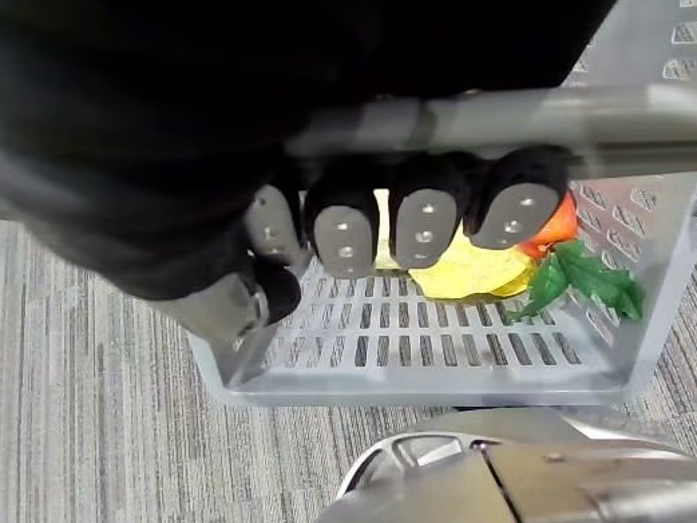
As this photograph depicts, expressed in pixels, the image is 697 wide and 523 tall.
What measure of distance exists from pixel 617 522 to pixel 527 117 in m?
0.126

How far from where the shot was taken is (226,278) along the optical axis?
3.28 inches

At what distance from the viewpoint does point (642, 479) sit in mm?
135

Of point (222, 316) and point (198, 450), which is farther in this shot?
point (198, 450)

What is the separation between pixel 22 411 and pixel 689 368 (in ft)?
3.466

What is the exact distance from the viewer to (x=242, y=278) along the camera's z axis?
89 millimetres

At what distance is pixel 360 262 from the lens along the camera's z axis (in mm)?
97

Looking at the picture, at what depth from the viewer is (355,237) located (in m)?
0.089

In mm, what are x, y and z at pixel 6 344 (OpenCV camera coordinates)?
(-668, 162, 766)

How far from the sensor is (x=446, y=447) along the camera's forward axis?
0.205 meters

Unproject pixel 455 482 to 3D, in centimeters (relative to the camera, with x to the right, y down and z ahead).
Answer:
(4.2, 8.7, 15.3)

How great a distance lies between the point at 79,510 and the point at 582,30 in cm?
87.6

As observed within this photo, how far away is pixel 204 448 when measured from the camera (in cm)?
61.8

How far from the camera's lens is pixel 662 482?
5.20 inches

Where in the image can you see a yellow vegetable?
(467,272)

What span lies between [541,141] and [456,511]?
0.126m

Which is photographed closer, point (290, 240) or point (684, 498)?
point (290, 240)

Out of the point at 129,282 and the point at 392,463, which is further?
the point at 392,463
